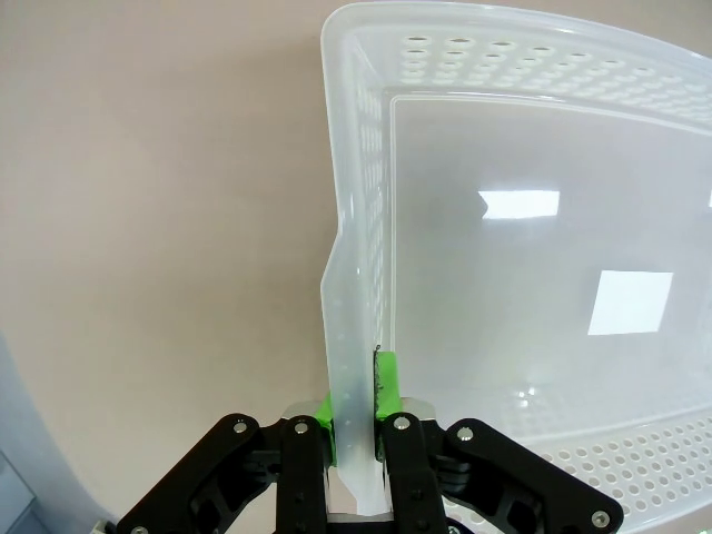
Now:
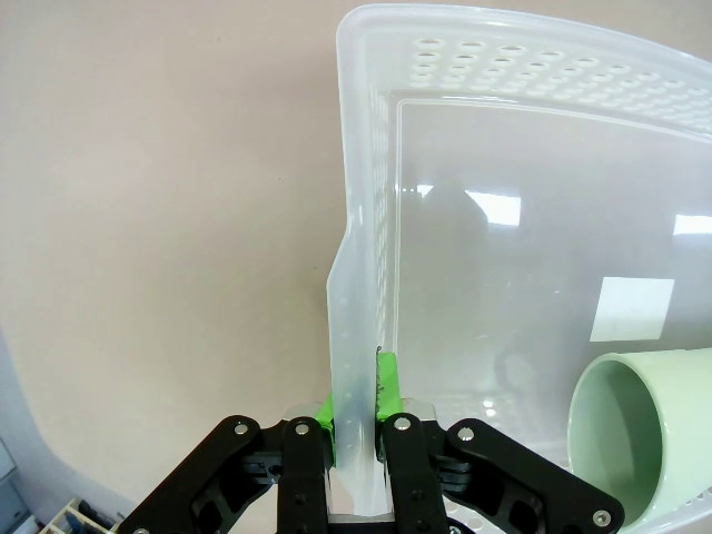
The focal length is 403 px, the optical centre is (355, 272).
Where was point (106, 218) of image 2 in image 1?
[161, 267]
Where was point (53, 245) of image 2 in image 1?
[88, 302]
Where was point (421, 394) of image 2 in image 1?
[545, 407]
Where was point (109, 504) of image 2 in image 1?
out of view
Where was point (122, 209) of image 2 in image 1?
[185, 255]
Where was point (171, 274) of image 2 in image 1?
[262, 325]
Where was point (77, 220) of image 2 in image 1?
[119, 272]
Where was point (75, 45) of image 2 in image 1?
[85, 55]
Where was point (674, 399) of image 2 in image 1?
out of view
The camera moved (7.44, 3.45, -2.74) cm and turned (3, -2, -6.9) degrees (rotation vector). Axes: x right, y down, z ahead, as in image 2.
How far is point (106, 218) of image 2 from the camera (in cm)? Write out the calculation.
Match in image 1: (161, 267)
Lens distortion: too large to triangulate
Estimated depth ≈ 25.3 cm
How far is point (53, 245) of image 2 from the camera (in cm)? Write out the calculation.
Match in image 1: (88, 302)
Lens distortion: too large to triangulate
Estimated depth ≈ 27.5 cm
